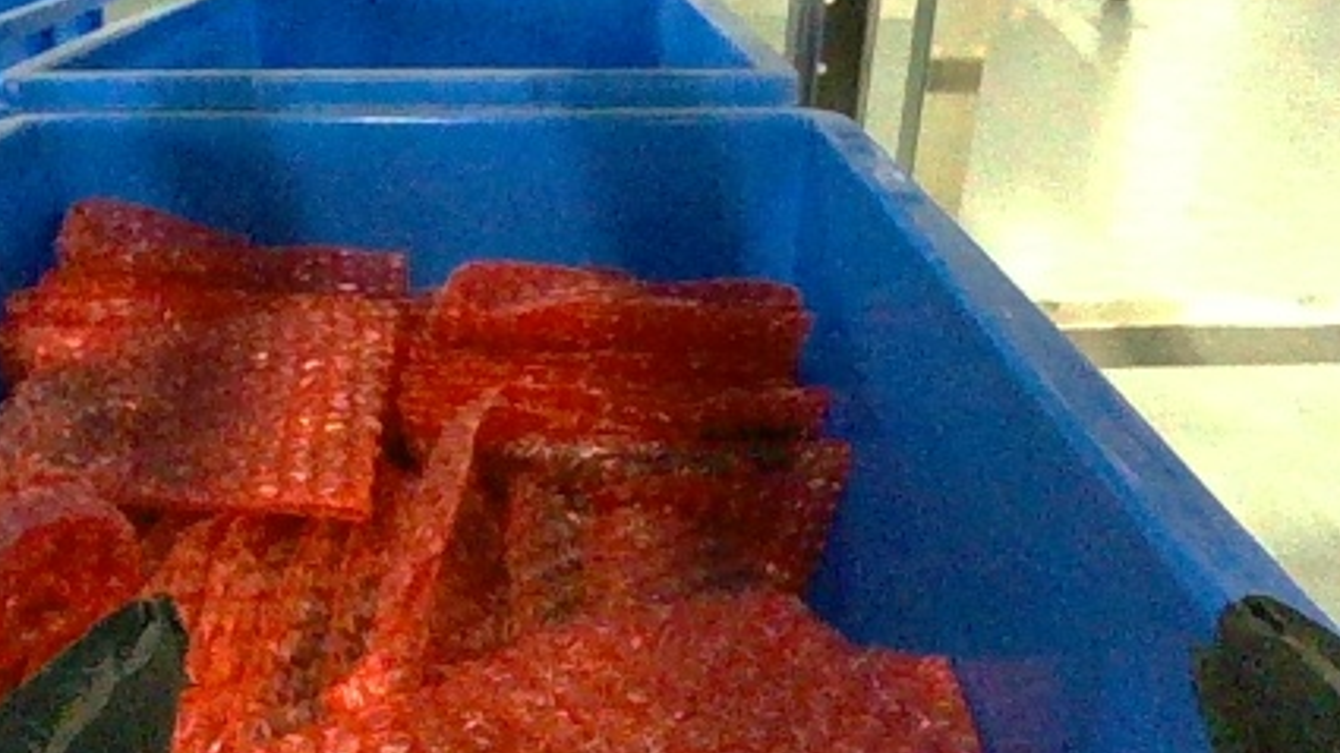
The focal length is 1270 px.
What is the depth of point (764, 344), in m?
0.454
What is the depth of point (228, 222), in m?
0.525
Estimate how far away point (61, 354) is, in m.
0.453
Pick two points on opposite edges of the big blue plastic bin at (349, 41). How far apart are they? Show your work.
Real size ≈ 34.7 cm
Opposite edges: (76, 43), (757, 39)
Size in pixels = sqrt((757 - 76)^2 + (43 - 39)^2) = 681 px
